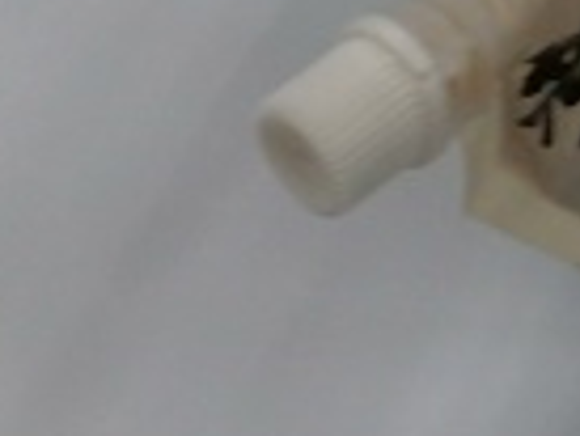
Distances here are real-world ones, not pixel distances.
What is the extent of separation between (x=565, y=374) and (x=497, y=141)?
104 millimetres

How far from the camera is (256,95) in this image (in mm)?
284

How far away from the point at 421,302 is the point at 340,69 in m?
0.139

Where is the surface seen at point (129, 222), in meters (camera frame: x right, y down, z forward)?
(-0.048, 0.001, 0.270)

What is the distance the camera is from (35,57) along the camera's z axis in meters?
0.308

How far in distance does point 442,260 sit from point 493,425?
0.151 ft

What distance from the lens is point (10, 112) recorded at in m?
0.299

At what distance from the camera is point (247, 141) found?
0.276 metres

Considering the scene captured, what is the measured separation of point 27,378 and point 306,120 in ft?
0.559

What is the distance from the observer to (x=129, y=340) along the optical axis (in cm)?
25.1

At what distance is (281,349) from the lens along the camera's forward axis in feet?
0.796

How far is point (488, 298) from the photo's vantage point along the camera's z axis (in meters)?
0.240

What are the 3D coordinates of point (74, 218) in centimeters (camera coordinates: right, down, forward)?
(-6.5, 0.0, 27.5)

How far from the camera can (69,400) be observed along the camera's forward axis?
246 millimetres

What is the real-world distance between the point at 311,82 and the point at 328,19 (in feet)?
0.611

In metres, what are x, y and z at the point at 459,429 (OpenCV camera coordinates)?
(0.041, 0.052, 0.224)

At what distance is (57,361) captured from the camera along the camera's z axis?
25.2cm

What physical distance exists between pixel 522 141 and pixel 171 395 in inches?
5.16
